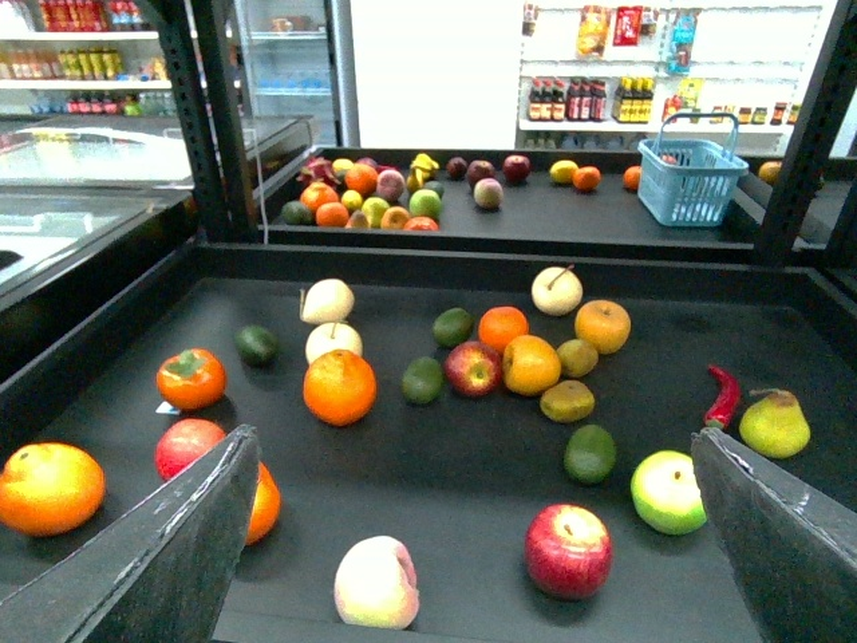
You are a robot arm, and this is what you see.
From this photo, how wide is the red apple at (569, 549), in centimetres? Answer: That'd be about 8.1 centimetres.
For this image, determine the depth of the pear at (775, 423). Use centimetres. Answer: About 67.0 centimetres from the camera.
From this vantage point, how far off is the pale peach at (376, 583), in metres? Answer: It's about 0.460 metres away.
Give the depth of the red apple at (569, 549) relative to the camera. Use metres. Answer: Close to 0.490 metres.
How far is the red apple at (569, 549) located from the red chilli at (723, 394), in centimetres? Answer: Just about 42.8 centimetres.
